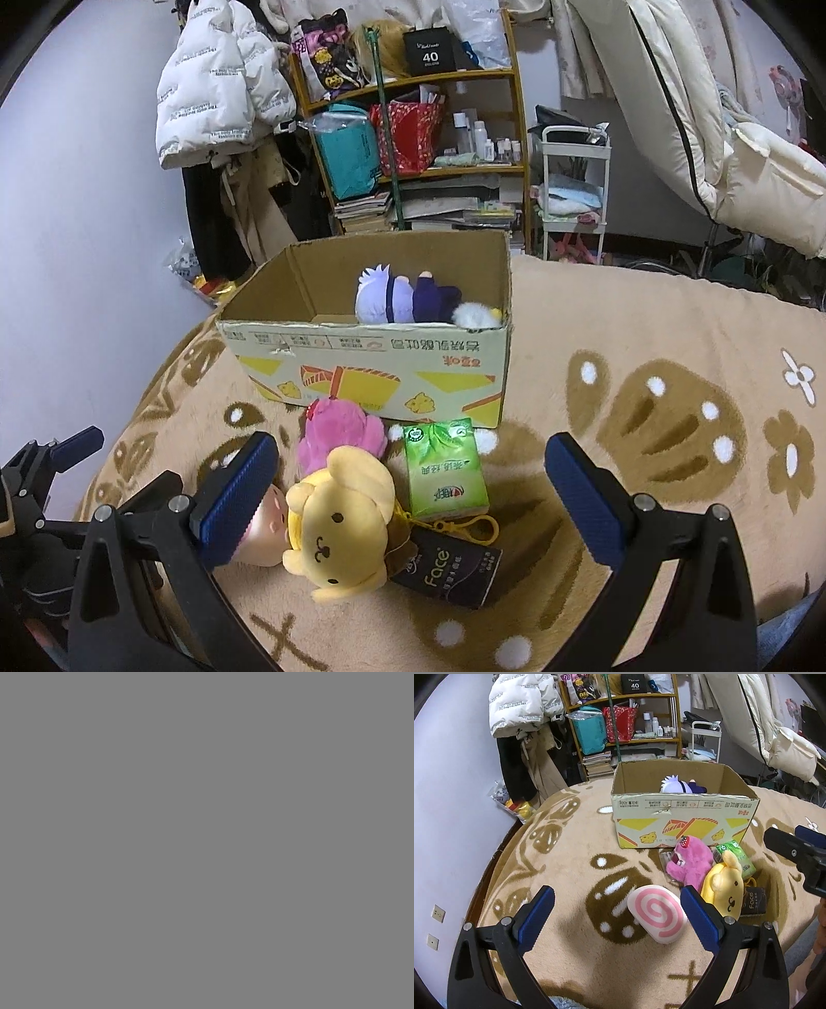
[request] How much more remote from the camera is the purple-and-white plush doll @ [402, 303] than the open cardboard box @ [371, 362], in centimeters?
[reply] 8.5 cm
[request] How much more remote from the camera is pixel [294, 309] than the green tissue pack @ [444, 471], in centimeters?
[reply] 15.4 cm
[request] How much more remote from the camera is the white cart @ [574, 181] than the yellow dog plush @ [340, 522], in centimeters?
[reply] 67.7 cm
[request] How much more remote from the camera is pixel [523, 130] than pixel [333, 572], in centimeters?
[reply] 59.1 cm
[request] How much more remote from the camera is pixel [563, 353] than pixel [573, 472], in centimeters?
[reply] 21.8 cm
